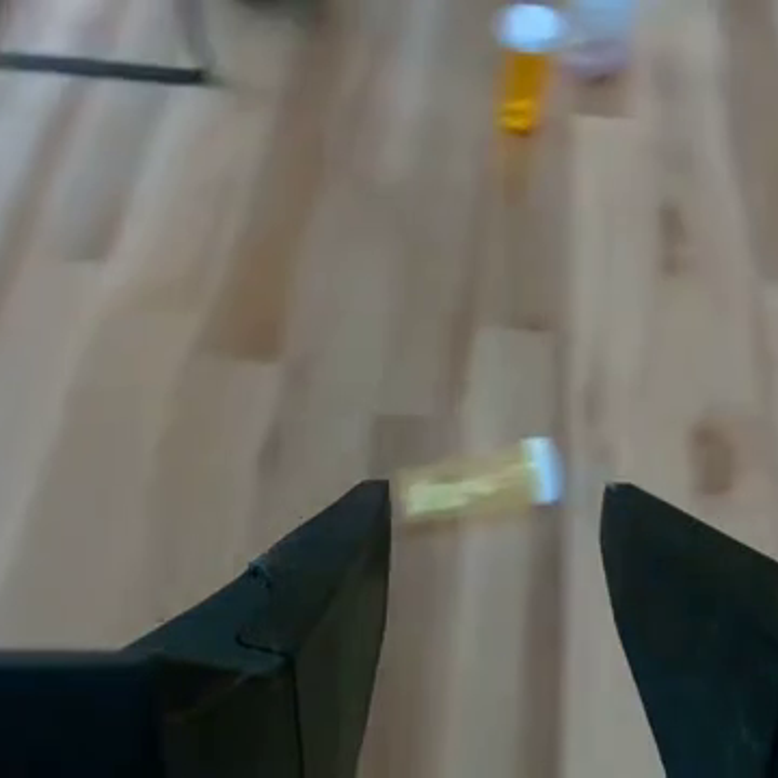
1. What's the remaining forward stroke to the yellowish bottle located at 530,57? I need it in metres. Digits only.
0.282
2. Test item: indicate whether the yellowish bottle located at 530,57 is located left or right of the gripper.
right
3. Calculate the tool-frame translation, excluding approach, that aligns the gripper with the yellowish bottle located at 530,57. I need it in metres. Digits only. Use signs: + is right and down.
0.030, -0.095
